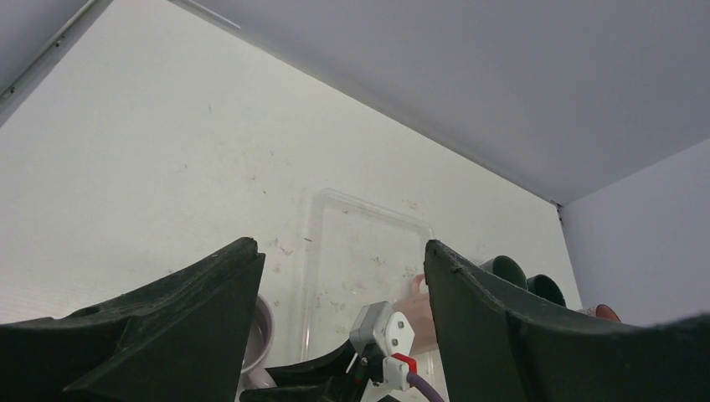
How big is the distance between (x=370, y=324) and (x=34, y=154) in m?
0.44

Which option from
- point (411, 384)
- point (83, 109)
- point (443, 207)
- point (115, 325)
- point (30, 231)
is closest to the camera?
point (115, 325)

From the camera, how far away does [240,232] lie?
0.51m

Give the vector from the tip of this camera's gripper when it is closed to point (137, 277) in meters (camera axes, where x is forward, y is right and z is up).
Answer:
(0.266, -0.244, -0.066)

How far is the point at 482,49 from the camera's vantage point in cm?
68.5

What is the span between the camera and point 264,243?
515 millimetres

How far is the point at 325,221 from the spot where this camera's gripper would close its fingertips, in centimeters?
43.8

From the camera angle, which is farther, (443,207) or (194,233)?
(443,207)

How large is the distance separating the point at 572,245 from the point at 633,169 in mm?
244

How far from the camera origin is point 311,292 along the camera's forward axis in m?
0.52

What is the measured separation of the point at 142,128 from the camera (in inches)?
19.66

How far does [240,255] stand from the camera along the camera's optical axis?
12.4 centimetres

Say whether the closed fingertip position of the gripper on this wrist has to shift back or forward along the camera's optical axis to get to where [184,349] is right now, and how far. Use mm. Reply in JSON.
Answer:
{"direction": "back", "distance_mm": 64}

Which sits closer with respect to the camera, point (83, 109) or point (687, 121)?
point (83, 109)

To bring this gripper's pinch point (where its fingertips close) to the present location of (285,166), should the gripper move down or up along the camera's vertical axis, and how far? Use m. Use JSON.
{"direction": "up", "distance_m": 0.081}

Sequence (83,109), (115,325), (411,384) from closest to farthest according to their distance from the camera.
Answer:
(115,325) → (411,384) → (83,109)

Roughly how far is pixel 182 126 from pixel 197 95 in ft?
0.23

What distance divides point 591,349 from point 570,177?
1071 millimetres

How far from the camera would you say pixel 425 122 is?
0.85 meters

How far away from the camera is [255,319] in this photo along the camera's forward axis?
398 millimetres

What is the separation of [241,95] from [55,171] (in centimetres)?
29.1

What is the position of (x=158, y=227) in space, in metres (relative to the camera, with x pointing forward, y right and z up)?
(0.452, -0.244, -0.027)

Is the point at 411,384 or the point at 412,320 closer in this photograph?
the point at 411,384

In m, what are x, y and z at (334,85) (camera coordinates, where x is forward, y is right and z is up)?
(0.760, -0.039, 0.251)

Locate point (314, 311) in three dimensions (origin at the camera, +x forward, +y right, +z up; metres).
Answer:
(0.508, -0.054, -0.148)

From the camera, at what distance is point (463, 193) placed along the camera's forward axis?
813mm

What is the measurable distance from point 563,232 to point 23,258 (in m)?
1.15
